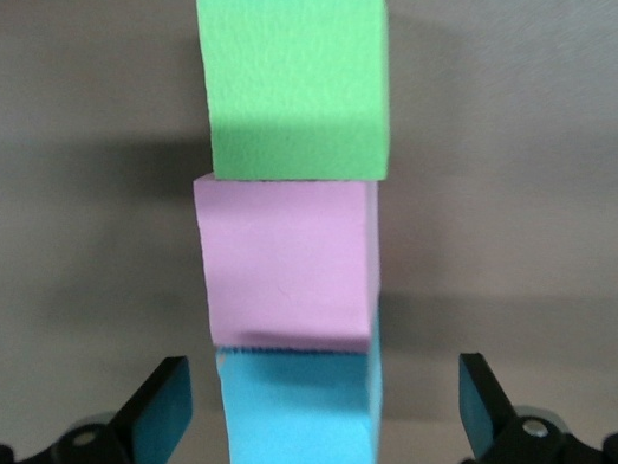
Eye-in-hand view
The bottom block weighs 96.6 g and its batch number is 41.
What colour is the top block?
Light green
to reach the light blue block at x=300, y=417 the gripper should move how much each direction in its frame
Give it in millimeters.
8 left, 14 down, 13 back
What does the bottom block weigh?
96.6 g
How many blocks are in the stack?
There are three blocks in the stack.
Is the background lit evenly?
No, there are soft shadows across it.
